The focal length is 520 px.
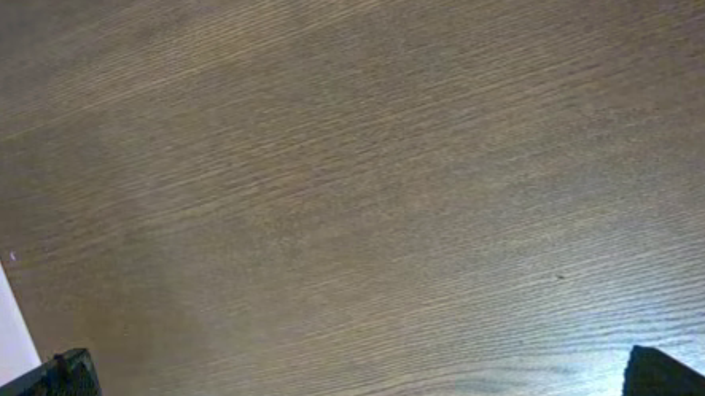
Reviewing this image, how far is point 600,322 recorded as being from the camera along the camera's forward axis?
34.2 centimetres

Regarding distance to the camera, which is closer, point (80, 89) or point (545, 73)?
point (545, 73)

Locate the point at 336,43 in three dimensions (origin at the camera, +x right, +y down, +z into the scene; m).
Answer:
(-0.011, -0.107, 0.355)

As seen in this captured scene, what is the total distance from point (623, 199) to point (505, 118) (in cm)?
9.3

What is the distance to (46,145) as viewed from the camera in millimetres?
383

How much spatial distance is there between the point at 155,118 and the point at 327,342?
20.3cm

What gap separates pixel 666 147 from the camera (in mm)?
333

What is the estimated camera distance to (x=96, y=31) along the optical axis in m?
0.375

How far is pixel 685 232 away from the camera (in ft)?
1.094

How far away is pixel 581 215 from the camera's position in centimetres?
34.1

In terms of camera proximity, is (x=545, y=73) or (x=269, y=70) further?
(x=269, y=70)

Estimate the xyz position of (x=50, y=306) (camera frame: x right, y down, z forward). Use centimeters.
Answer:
(-22.9, 8.2, 38.9)

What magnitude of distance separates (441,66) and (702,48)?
16.5 centimetres

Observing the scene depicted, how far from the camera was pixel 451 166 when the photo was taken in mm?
349

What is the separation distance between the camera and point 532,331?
34.8 centimetres

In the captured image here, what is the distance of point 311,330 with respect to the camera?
366 millimetres

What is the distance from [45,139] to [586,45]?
0.391 meters

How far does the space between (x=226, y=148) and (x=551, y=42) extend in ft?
0.763

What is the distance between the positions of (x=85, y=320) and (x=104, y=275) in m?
0.038

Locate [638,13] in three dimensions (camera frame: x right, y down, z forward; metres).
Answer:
(0.185, -0.120, 0.331)

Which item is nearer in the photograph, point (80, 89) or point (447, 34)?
point (447, 34)
